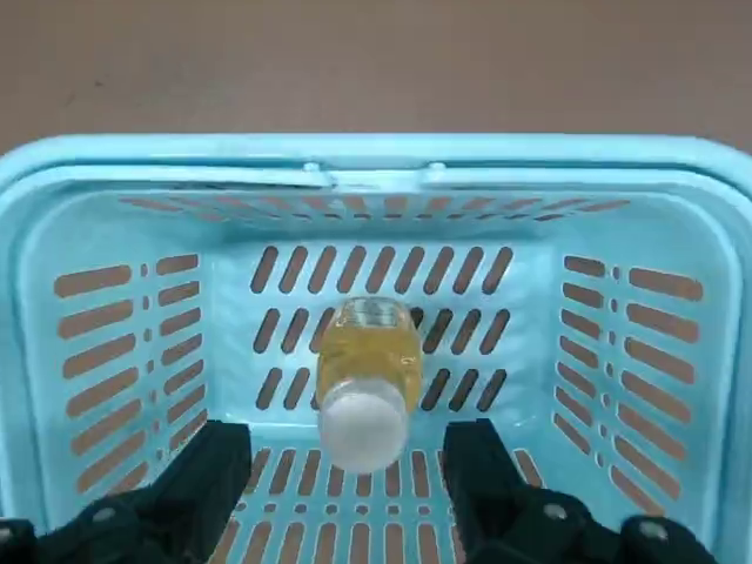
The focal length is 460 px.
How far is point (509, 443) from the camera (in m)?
0.349
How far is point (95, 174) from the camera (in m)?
0.161
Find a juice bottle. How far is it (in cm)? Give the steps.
Location: (369, 357)
Edges: (318, 382), (420, 388)
Size in the image = √((420 - 318)² + (388 - 382)²) = 102 px
True size ≈ 5.7 cm
Distance from the camera = focal length × true size / size in the image = 460 × 5.7 / 102 = 25.7 cm
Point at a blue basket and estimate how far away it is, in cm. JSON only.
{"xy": [568, 270], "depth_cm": 31.6}
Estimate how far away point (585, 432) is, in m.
0.293
